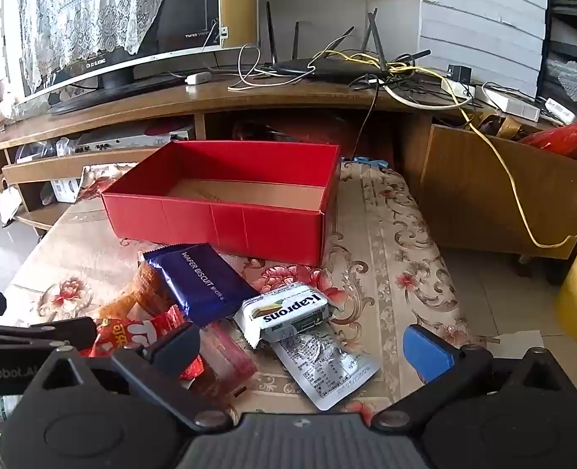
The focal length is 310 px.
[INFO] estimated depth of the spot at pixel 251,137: 59 cm
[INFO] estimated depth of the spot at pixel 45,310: 28 cm
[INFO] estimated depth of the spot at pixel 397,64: 59 cm
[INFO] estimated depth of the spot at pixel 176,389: 6 cm
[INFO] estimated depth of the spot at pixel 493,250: 53 cm
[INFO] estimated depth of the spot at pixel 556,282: 60 cm
